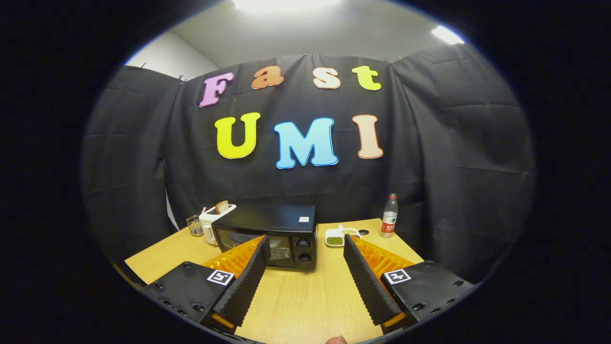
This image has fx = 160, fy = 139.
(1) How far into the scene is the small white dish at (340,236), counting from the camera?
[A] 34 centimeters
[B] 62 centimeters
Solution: B
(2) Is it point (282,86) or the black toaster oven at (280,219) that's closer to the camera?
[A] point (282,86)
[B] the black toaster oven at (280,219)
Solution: B
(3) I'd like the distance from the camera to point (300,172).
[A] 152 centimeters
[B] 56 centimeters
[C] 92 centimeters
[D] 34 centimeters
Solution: C
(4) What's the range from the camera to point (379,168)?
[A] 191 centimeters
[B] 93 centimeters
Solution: B
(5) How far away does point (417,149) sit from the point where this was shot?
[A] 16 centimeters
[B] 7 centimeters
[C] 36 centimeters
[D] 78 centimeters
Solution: D
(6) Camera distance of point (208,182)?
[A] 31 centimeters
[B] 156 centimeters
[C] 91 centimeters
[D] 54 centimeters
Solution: C
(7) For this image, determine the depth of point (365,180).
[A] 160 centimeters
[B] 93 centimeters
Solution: B
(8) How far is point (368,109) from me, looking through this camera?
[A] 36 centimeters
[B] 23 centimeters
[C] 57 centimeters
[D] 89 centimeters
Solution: D
